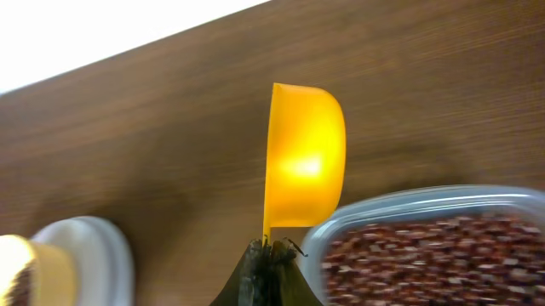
Input: would the yellow scoop at <307, 134> be more than 6 cm across
True or false?
Output: False
Input: How far does the yellow scoop at <307, 134> extend at its longest, in cm? Leave out the unit.
Output: 5.3
